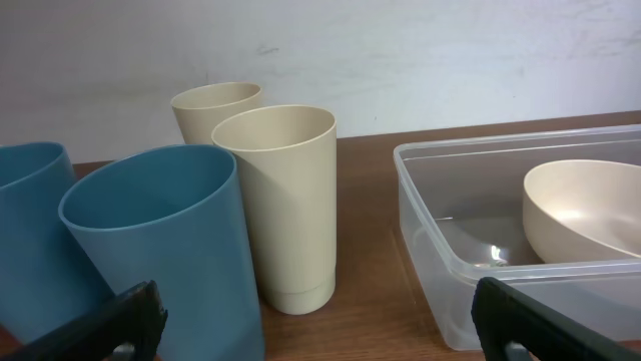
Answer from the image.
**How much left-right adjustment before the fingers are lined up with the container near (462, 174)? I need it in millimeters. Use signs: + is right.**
+156

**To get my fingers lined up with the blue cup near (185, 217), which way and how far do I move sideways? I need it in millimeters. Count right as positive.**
-68

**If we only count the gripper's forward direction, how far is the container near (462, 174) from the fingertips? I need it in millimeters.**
258

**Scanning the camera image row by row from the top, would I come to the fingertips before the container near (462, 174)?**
no

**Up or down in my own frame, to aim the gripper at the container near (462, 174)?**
down

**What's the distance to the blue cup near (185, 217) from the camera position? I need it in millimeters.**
163

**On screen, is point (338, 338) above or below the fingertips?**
below

